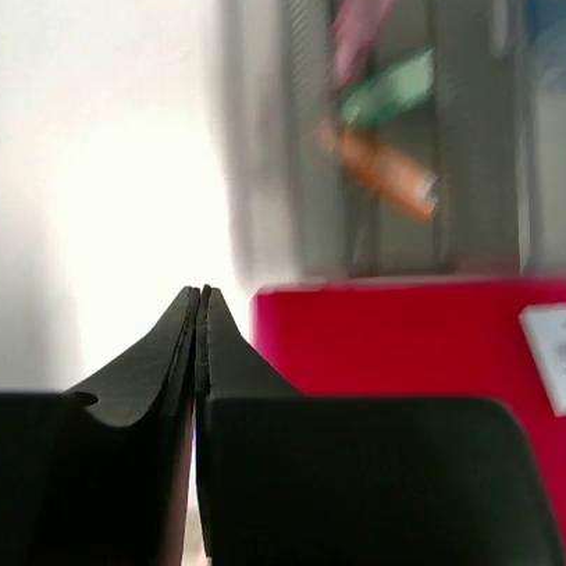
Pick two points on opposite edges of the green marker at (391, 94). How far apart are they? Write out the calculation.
Real size ≈ 2.5 cm
Edges: (381, 74), (401, 113)
Size in pixels = √((401 - 381)² + (113 - 74)²) = 44 px
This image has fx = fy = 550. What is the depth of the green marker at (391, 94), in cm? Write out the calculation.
Depth = focal length · real size / size in pixels = 550 · 2.5 / 44 = 31.2 cm
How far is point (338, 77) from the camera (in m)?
0.294
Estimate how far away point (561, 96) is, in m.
0.274
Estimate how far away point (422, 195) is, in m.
0.296
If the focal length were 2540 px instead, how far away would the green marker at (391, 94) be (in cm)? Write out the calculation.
Depth = focal length · real size / size in pixels = 2540 · 2.5 / 44 = 144.3 cm
